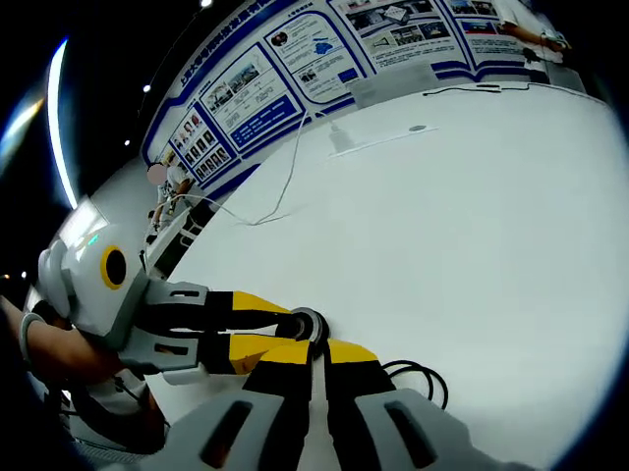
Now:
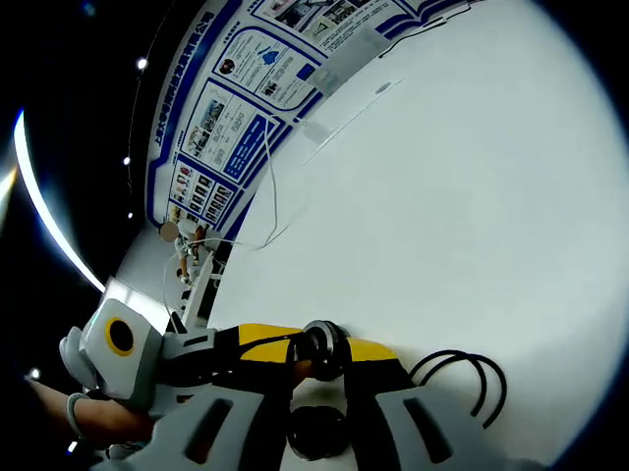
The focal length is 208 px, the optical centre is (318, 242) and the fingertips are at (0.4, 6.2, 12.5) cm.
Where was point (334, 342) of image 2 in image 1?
[319, 330]
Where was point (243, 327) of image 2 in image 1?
[237, 294]
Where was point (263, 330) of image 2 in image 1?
[257, 302]
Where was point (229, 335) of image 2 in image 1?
[222, 297]
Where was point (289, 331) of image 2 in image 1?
[278, 309]
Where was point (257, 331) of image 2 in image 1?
[251, 301]
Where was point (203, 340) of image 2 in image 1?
[194, 295]
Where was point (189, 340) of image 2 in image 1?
[177, 290]
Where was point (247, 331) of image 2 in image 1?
[241, 299]
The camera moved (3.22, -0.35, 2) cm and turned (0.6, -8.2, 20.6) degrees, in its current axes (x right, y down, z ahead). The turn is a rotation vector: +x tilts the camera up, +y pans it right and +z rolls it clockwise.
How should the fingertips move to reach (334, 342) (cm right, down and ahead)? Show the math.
Same point in image 1: (319, 330)
Lens distortion: small
Without the rotation = (319, 330) rotated by (-0.6, 8.2, -20.6) degrees = (381, 323)
Shift in x = 381 - 334 = 47 px
Pixels from centre = 381 - 318 = 63 px
Depth = (focal length * move right - pixels from centre * move ahead) / shift = (208 * 3.22 - 63 * 2) / 47 = (669.76 - 126) / 47 = 543.76 / 47 = 11.6 cm
Right of the camera ~ 1.0 cm
Down from the camera ~ 6.1 cm
Offset = (right, down, depth) - fingertips = (1.0, 6.1, 11.6) - (0.4, 6.2, 12.5) = (0.6, -0.1, -0.9) cm
Would closing now pinch that exact spot? yes
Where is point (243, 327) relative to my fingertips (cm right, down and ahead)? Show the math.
Same point in image 1: (237, 294)
Lens distortion: too large to triangulate
Depth ~ 13.6 cm
Right of the camera ~ -5.5 cm
Down from the camera ~ 6.2 cm
Offset = (right, down, depth) - fingertips = (-5.5, 6.2, 13.6) - (0.4, 6.2, 12.5) = (-5.9, 0.0, 1.1) cm
Would closing now pinch that exact spot? no
